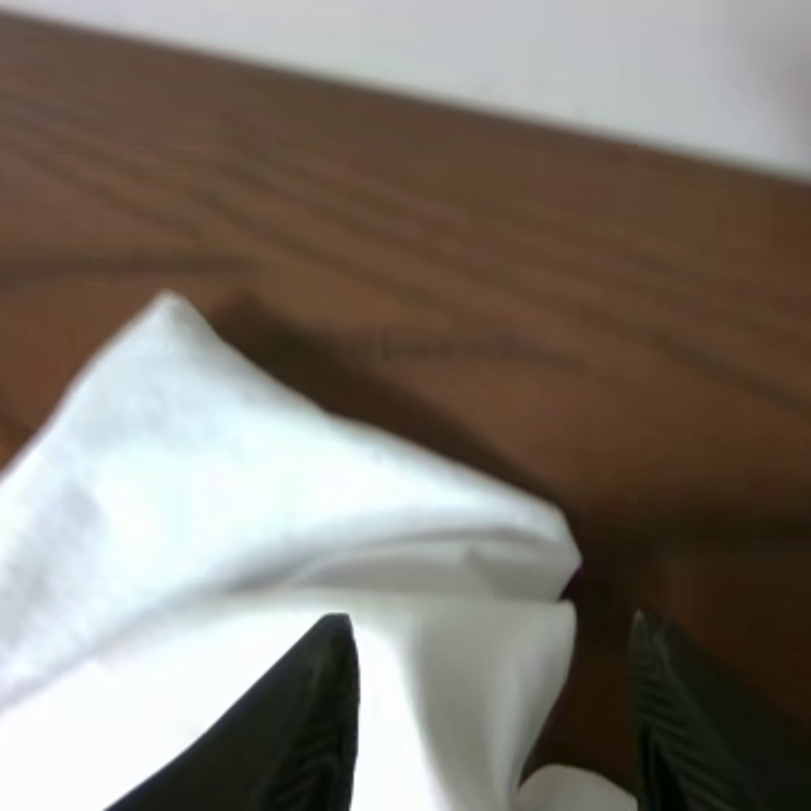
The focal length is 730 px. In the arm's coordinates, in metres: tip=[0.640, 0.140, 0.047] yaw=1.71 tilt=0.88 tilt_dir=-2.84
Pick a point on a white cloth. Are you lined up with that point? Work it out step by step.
White cloth: pixel (206, 514)
Where the gripper would land if lowered straight down: (520, 687)
Gap right in the image ≈ -0.067 m
Gap up in the image ≈ 0.035 m
Image right, in the arm's axes = (cos(yaw), sin(yaw)) = (cos(1.71), sin(1.71)) = (-0.139, 0.990)
Image up, in the arm's axes = (-sin(yaw), cos(yaw)) = (-0.990, -0.139)
Move = gap right * image right + gap up * image up = -0.067 * (-0.139, 0.990) + 0.035 * (-0.990, -0.139) = (-0.025, -0.071) m
Target = tip + move = (0.640, 0.140) + (-0.025, -0.071) = (0.615, 0.069) m
Length of the move = sqrt((-0.025)^2 + (-0.071)^2) = 0.075 m
Lined up (within 0.02 m)? 0.075 >= 0.02, so no
